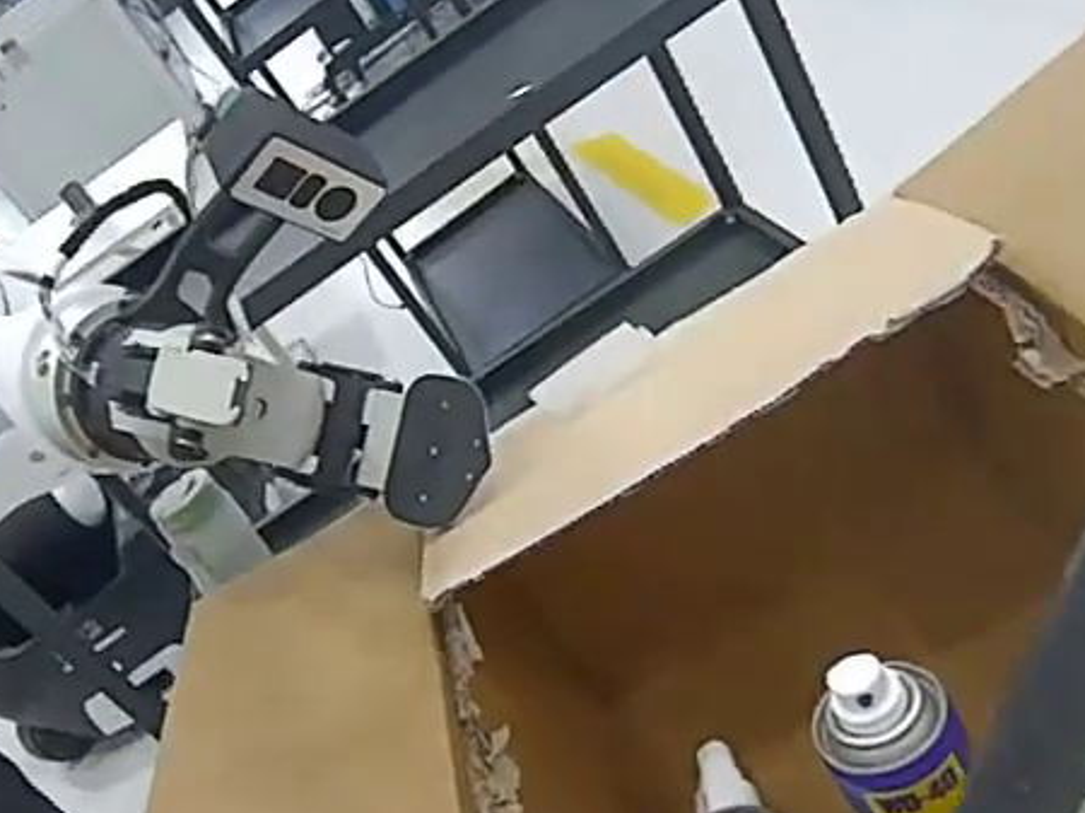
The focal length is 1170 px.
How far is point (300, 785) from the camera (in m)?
0.38
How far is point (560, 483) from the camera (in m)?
0.44
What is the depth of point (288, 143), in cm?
43.8
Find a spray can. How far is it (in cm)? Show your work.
Location: (888, 727)
Edges: (850, 798), (963, 725)
Size in pixels = √((963 − 850)² + (798 − 725)²) = 135 px
Real size ≈ 4.2 cm
Distance = focal length × real size / size in pixels = 1170 × 4.2 / 135 = 36.4 cm
